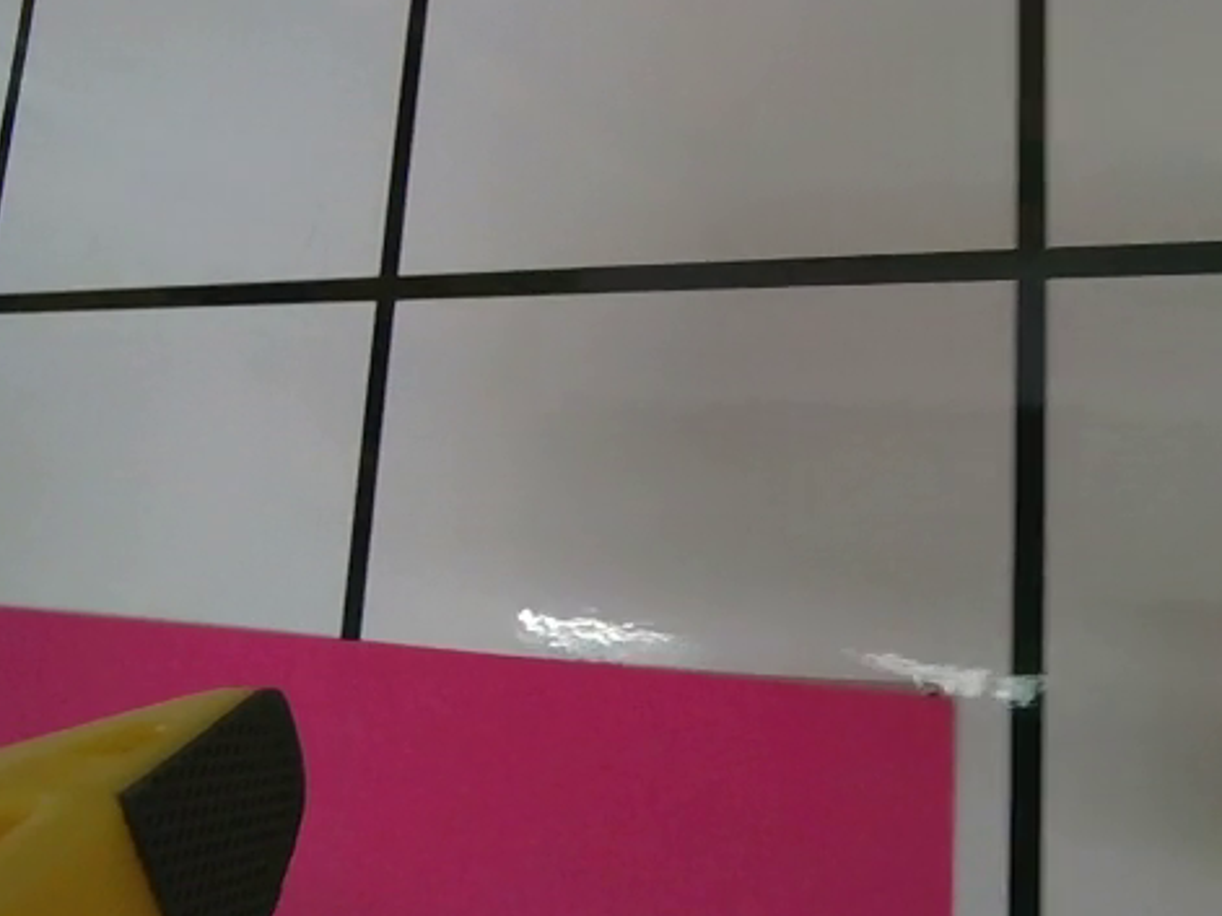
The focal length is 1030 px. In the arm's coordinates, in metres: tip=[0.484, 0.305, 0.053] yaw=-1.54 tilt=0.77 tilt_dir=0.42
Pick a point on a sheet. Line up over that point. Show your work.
Sheet: pixel (489, 803)
Where the gripper would land: (873, 701)
Offset right in the image ≈ -0.055 m
Offset up in the image ≈ -0.014 m
Image right, in the arm's axes = (cos(yaw), sin(yaw)) = (cos(-1.54), sin(-1.54)) = (0.031, -1.000)
Image up, in the arm's axes = (-sin(yaw), cos(yaw)) = (1.000, 0.031)
Move = offset right × image right + offset up × image up = -0.055 × (0.031, -1.000) + (-0.014) × (1.000, 0.031) = (-0.016, 0.055) m
Target = tip + move = (0.484, 0.305) + (-0.016, 0.055) = (0.468, 0.360) m
Distance to move = √((-0.016)² + 0.055²) = 0.057 m
Lined up to begin with (within 0.02 m)? 0.057 ≥ 0.02, so no
